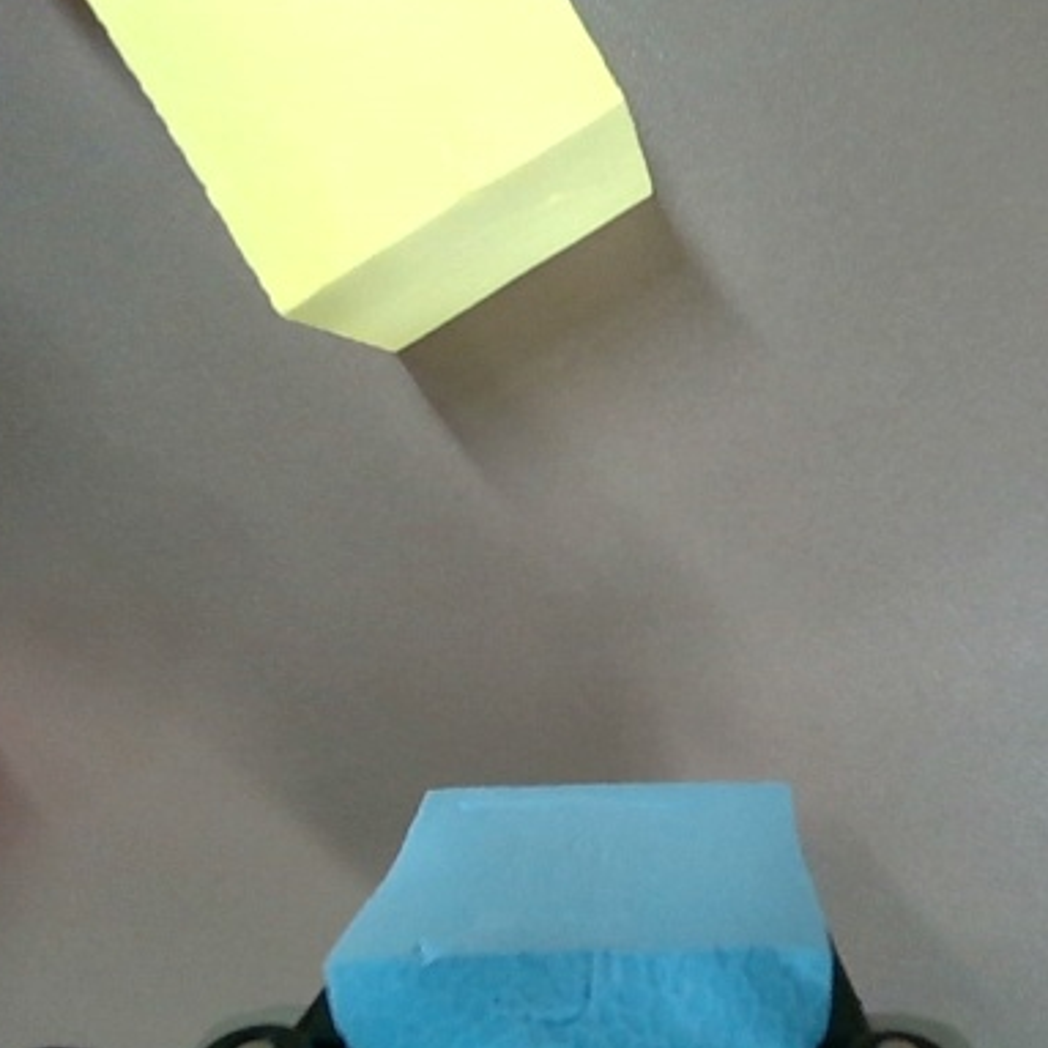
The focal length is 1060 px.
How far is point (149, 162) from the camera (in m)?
0.217
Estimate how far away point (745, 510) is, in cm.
21.9
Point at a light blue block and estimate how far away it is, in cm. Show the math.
Position in the image: (578, 986)
Endpoints: (335, 1011), (827, 1011)
Size in pixels = 827 − 335 = 492 px
Physical size ≈ 5.5 cm
Depth = focal length × physical size ÷ size in pixels = 1060 × 5.5 ÷ 492 = 11.8 cm
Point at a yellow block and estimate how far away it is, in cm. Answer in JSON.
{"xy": [395, 110], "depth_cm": 15.4}
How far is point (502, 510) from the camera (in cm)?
22.2
